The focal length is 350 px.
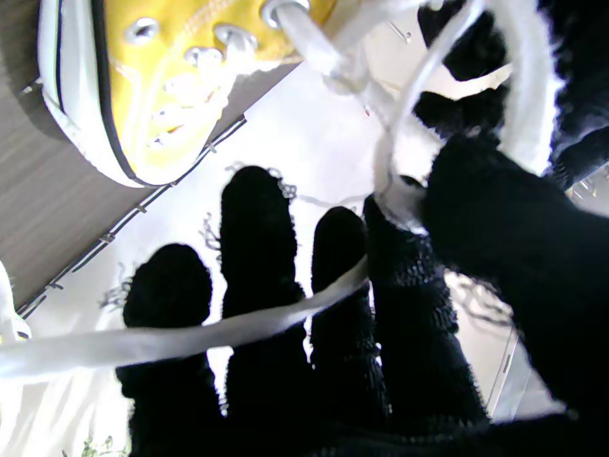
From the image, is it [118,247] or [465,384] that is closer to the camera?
[465,384]

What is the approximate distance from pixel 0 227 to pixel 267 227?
0.663ft

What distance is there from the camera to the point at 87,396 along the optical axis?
1.176 feet

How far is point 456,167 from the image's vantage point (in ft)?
0.233

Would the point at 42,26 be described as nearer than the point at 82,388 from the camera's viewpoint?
Yes

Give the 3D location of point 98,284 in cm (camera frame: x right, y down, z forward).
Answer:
(-23.0, 6.2, 39.3)

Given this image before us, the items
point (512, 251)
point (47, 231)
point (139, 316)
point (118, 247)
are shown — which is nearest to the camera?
point (512, 251)

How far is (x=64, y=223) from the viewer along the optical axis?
0.943ft

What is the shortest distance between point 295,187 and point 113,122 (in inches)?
14.69

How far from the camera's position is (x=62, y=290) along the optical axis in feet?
1.256

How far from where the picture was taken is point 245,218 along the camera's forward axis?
0.320 ft

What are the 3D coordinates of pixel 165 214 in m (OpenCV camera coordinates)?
(-0.171, -0.017, 0.434)

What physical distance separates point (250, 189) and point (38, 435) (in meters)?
0.401

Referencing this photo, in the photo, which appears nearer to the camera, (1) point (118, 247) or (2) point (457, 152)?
(2) point (457, 152)

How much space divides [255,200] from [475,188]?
5.7cm

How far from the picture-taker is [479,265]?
2.61 inches

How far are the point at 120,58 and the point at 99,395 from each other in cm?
37.8

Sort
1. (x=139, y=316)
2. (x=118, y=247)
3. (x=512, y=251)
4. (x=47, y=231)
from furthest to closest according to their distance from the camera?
(x=118, y=247), (x=47, y=231), (x=139, y=316), (x=512, y=251)

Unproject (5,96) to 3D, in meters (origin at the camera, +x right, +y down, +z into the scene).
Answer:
(-0.111, -0.049, 0.131)

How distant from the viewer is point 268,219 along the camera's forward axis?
97mm

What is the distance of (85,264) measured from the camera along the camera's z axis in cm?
39.3

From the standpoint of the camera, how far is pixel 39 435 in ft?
1.106
